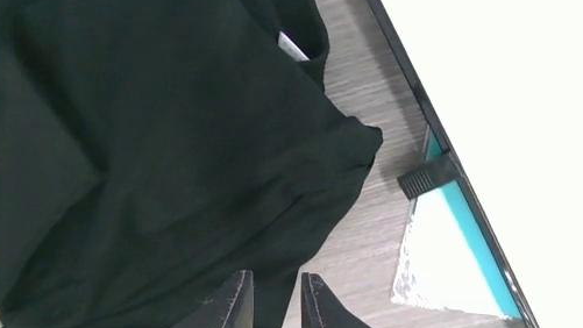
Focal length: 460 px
For the whiteboard located at 528,44 versus the cloth located at 122,143 in the camera frame, the vertical direction is up.
To place the whiteboard located at 528,44 at the cloth located at 122,143, the robot would have to move it horizontally to the left in the image.
